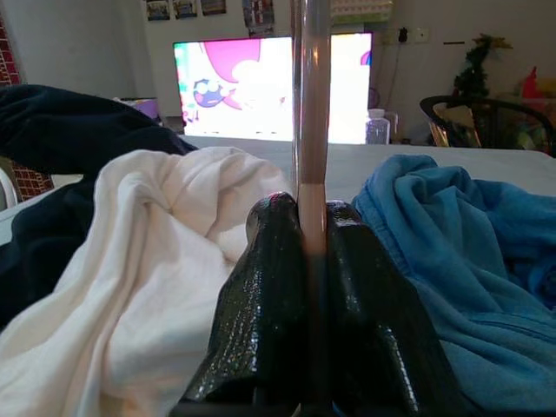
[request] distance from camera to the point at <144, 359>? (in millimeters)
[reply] 119 mm
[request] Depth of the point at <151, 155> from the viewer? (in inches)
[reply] 8.8 in
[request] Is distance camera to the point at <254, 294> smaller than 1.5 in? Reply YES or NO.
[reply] NO
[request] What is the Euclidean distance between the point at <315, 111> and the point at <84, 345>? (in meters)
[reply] 0.111 m
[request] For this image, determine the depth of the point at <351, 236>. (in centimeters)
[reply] 7.4 cm
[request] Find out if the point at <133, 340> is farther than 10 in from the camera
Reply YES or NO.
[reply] NO
